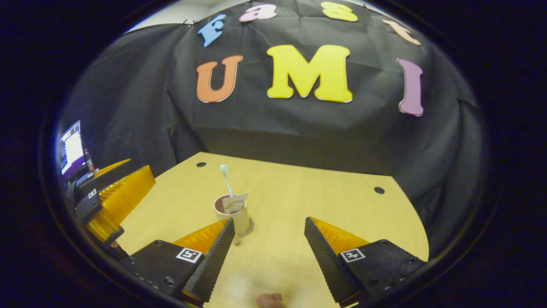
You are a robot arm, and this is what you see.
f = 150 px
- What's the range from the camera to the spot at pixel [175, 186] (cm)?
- 48.3 cm
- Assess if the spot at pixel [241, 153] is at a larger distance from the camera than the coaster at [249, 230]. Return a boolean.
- true
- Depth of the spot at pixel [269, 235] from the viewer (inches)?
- 12.4 in
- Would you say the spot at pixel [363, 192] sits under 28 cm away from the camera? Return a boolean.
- false
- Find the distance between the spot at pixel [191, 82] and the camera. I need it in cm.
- 60.2 cm
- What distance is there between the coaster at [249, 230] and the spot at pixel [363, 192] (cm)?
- 46.1 cm
